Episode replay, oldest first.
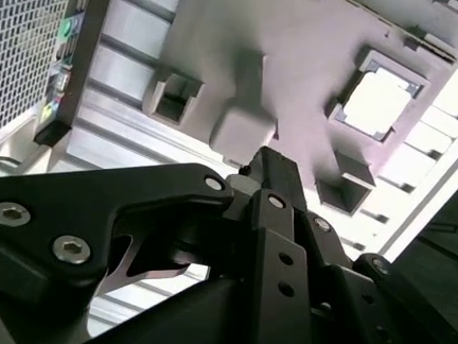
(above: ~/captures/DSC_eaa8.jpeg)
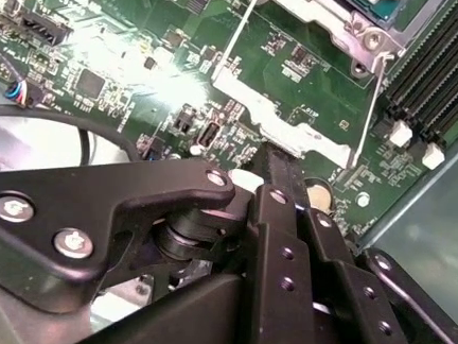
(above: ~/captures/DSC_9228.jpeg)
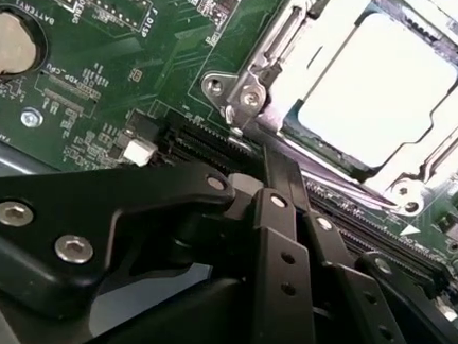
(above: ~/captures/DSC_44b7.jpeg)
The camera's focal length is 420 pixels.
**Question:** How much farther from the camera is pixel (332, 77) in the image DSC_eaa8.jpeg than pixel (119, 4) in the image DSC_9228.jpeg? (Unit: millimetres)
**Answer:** 161

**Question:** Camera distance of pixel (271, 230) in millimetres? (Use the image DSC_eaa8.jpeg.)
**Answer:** 103

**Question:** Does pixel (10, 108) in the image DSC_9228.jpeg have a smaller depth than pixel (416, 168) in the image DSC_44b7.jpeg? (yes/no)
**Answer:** No

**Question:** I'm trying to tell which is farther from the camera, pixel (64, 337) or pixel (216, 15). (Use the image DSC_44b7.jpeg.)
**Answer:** pixel (216, 15)

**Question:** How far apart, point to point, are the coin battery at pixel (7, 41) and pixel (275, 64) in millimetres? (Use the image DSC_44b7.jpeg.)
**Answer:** 89

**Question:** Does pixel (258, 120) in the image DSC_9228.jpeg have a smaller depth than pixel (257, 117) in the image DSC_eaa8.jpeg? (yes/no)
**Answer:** Yes

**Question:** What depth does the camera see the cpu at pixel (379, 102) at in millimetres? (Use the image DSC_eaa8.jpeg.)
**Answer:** 336

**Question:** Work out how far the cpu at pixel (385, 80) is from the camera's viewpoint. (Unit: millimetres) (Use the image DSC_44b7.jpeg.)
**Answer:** 140

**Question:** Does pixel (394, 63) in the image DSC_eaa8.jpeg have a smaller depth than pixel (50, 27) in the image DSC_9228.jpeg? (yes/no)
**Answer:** No

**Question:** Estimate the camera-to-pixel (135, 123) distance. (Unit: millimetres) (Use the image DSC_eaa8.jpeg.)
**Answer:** 383

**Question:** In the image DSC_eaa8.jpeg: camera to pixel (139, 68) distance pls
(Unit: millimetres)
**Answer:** 359

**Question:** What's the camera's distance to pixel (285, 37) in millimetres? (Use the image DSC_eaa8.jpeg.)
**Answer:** 334

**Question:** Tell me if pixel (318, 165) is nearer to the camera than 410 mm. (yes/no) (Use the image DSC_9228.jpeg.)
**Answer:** Yes

